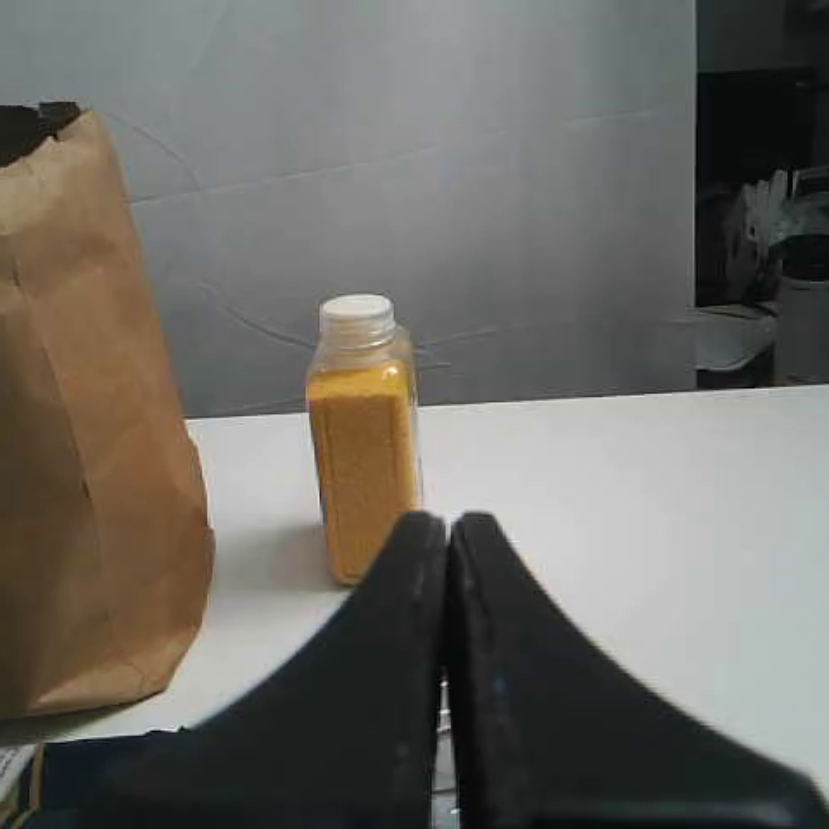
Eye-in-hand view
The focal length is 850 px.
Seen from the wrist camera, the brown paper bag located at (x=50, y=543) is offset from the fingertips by 0.162 meters to the left.
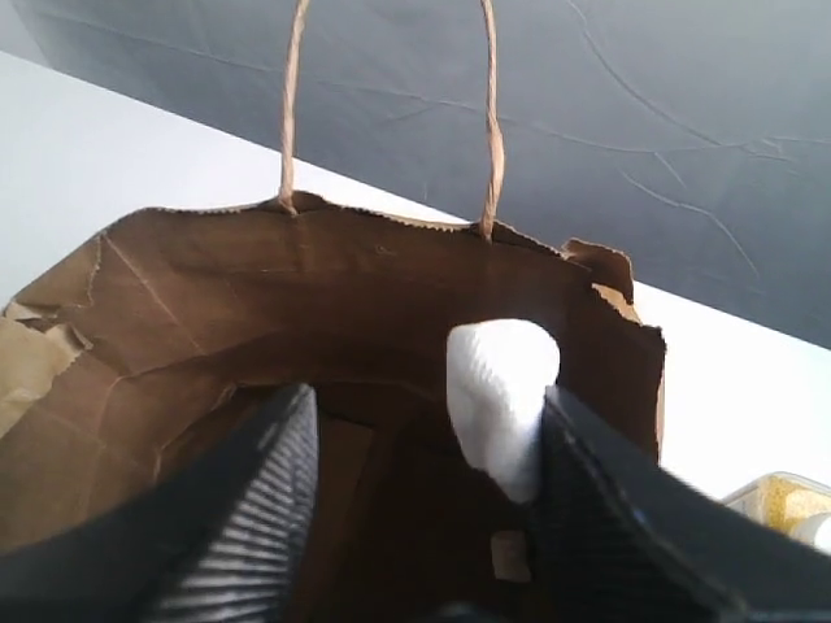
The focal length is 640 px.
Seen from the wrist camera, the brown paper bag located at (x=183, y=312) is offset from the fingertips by 0.100 meters to the left.
